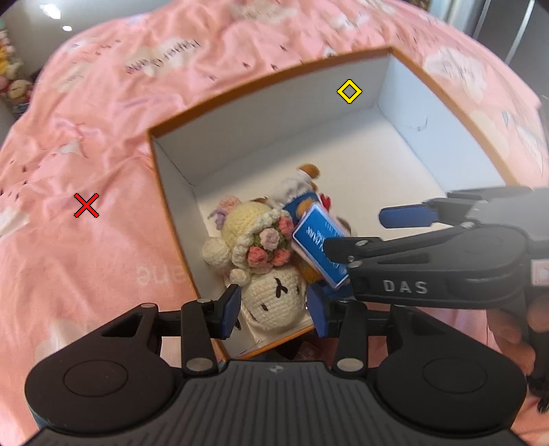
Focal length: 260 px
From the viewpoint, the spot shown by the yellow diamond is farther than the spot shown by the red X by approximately 4.0 centimeters.
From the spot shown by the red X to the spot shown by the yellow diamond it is 35.6 centimeters.
